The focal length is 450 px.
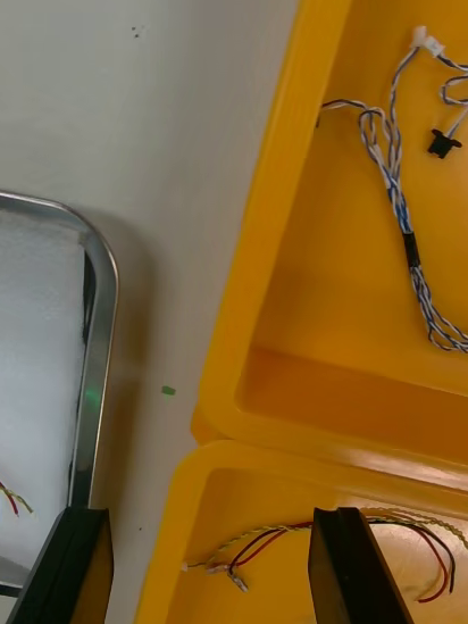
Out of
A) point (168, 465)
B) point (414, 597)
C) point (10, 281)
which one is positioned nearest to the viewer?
point (10, 281)

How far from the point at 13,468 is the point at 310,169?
0.253 m

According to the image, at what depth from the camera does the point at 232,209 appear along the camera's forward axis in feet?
0.767

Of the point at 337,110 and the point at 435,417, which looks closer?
the point at 337,110

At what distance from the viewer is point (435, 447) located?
0.213 m

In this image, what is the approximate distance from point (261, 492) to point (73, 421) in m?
0.127

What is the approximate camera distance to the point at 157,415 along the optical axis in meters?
0.276

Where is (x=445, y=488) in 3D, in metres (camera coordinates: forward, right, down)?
(0.211, 0.097, 0.081)

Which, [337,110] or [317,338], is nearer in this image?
[337,110]

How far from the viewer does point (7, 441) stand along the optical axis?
27.2 centimetres

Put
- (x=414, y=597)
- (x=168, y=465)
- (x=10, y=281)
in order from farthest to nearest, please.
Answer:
(x=414, y=597) > (x=168, y=465) > (x=10, y=281)

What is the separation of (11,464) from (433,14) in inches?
13.17

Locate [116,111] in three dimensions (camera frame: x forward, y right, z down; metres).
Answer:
(0.218, -0.058, -0.100)

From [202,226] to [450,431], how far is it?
16.4cm

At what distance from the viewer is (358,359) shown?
0.852 feet

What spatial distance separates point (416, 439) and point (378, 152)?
138 mm

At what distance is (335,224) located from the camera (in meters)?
0.233

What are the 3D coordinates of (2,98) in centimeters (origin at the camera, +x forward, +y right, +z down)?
(21.5, -11.6, -10.7)

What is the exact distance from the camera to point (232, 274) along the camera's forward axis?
0.176 meters

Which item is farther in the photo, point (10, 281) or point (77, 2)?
point (10, 281)

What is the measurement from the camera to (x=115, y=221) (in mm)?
236

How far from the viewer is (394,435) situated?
21.3 centimetres

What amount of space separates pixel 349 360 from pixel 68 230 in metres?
0.167
